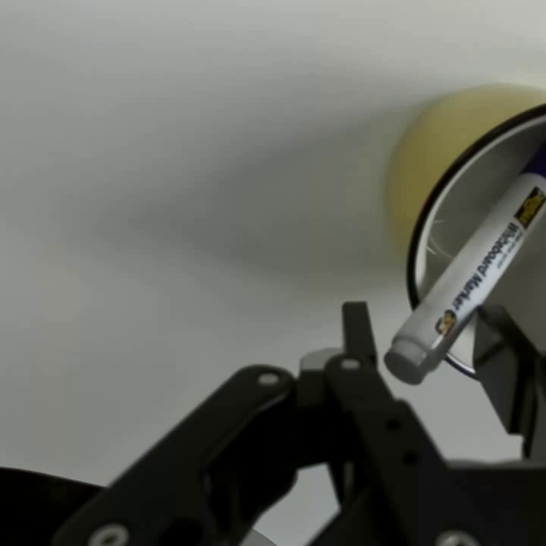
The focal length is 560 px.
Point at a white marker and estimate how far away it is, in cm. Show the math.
Location: (485, 255)
Edges: (468, 241), (505, 269)
Apparent size = sqrt((505 - 468)^2 + (269 - 241)^2) = 46 px
Physical size ≈ 1.4 cm
Depth = focal length * physical size / apparent size = 560 * 1.4 / 46 = 17.0 cm
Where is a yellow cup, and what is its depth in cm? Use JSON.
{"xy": [434, 147], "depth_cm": 20.5}
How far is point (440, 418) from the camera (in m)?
0.310
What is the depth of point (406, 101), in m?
0.233
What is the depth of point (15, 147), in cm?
23.2
